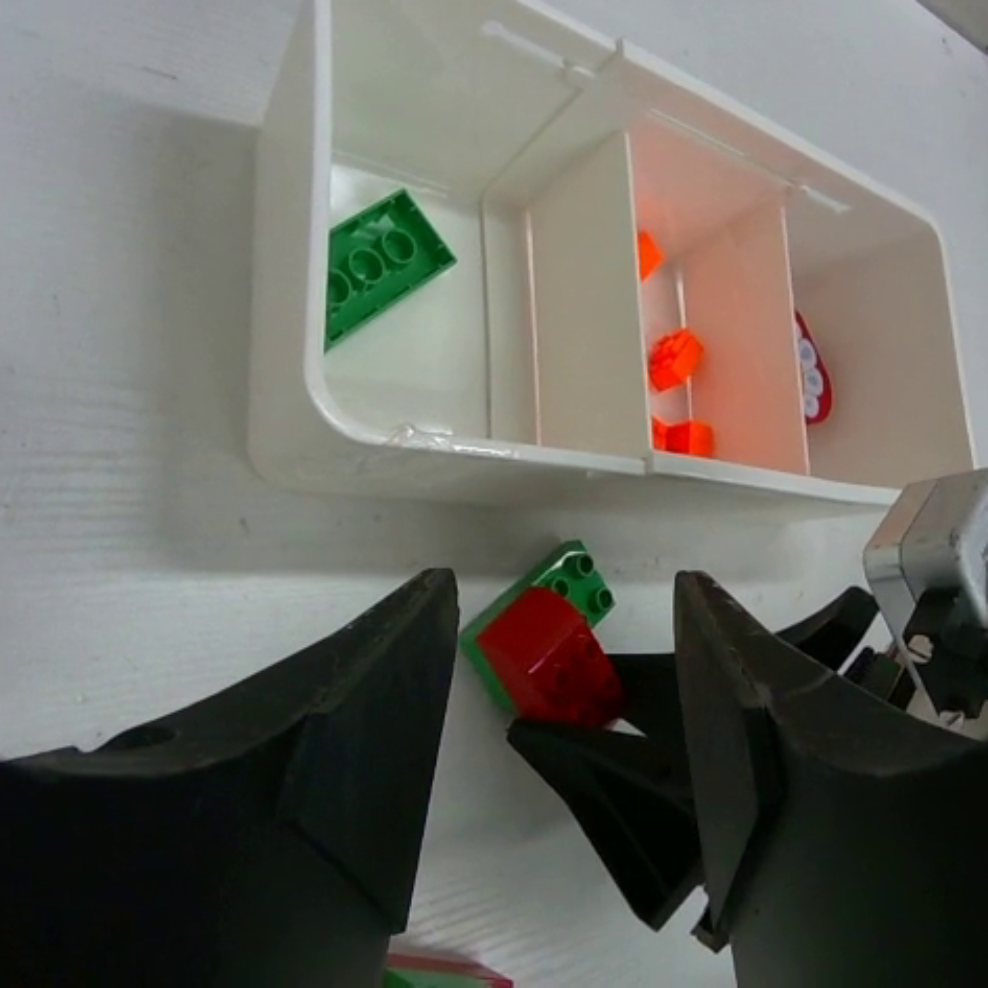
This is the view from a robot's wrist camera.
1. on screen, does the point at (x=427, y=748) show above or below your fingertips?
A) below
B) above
A)
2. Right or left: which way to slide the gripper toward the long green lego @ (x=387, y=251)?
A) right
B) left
B)
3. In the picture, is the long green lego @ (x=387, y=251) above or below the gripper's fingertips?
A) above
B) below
A)
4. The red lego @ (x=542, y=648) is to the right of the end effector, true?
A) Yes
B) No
B)
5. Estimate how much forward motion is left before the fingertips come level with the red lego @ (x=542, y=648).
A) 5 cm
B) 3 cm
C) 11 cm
A)
